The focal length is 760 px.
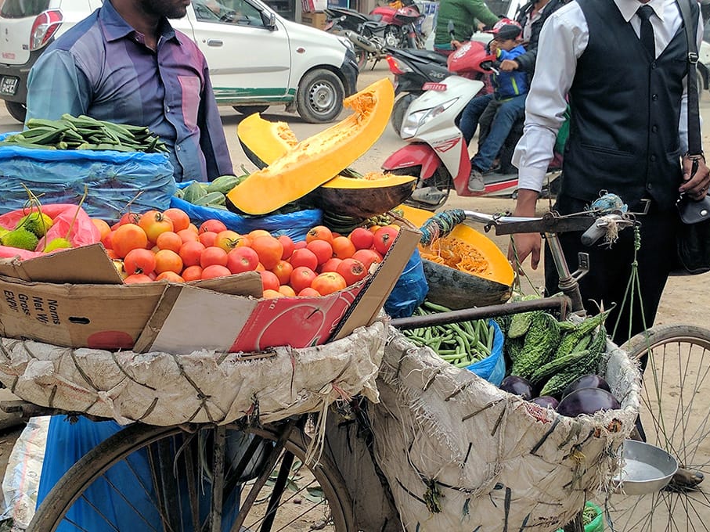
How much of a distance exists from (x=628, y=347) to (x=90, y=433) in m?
1.98

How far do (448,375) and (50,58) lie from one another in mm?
1750

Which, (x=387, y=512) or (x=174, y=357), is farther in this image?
(x=387, y=512)

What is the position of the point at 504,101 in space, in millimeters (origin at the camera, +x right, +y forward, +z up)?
(1408, 7136, 1552)

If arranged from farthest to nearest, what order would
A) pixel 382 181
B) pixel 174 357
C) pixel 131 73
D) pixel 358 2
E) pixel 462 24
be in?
pixel 358 2
pixel 462 24
pixel 131 73
pixel 382 181
pixel 174 357

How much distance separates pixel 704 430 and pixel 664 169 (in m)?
1.43

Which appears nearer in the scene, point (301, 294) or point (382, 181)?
point (301, 294)

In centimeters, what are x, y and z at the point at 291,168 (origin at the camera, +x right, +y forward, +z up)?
(-18, 215, 28)

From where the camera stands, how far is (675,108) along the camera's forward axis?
3007mm

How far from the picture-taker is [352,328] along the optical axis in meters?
1.76

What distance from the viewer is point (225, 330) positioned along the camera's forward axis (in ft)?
5.09

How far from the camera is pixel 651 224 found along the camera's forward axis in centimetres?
313

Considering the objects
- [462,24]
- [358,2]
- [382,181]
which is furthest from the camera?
[358,2]

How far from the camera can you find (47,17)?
8865mm

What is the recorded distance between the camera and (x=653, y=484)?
87.3 inches

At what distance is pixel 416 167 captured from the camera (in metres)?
6.69

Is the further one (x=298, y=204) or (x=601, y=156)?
(x=601, y=156)

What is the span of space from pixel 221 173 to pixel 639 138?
1698 mm

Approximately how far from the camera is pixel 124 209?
2.07 metres

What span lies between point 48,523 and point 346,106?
5.40 ft

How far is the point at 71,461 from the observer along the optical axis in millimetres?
2161

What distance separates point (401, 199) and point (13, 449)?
2.00m

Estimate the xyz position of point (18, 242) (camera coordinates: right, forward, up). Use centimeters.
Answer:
(-75, 170, 5)
